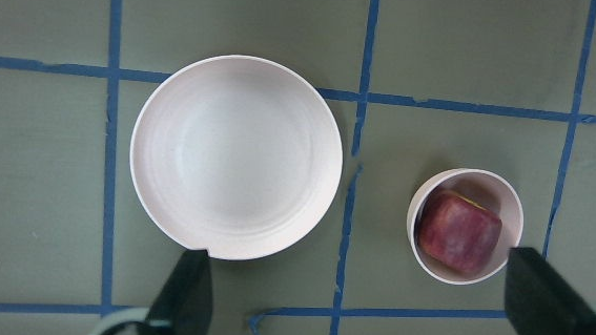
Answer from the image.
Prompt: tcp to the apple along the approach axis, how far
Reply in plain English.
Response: Estimated 31.0 cm.

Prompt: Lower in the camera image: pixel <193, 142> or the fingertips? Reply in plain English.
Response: The fingertips are lower in the camera image.

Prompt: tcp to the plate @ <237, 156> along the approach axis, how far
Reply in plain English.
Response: Estimated 32.4 cm.

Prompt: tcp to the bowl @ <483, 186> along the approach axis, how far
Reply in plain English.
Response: Estimated 35.4 cm.

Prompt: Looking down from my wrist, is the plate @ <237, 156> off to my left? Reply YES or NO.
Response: YES

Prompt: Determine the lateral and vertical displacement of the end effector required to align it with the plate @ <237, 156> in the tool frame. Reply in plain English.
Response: Move the gripper 10.3 cm to the left and 4.4 cm down.

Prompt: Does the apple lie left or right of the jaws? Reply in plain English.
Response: Right, judging by the image.

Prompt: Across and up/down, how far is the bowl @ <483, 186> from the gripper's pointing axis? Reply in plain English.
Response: To line the gripper up with the bowl @ <483, 186> in its own frame, it should move 15.0 cm to the right and 8.2 cm down.

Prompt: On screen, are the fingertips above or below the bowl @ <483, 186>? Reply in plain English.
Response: In the photo, the fingertips are below the bowl @ <483, 186>.

